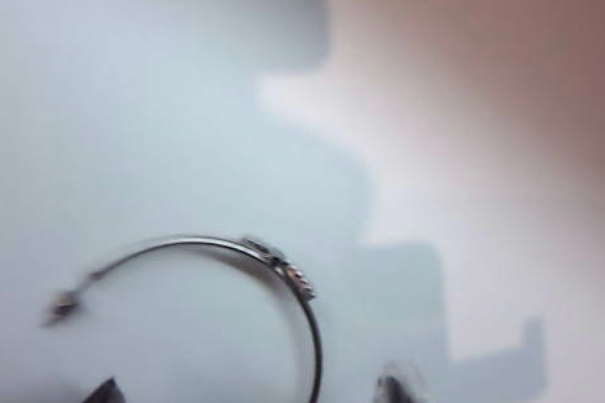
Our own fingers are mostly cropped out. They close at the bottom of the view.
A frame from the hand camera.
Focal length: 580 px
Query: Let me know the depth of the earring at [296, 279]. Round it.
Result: ~0.13 m
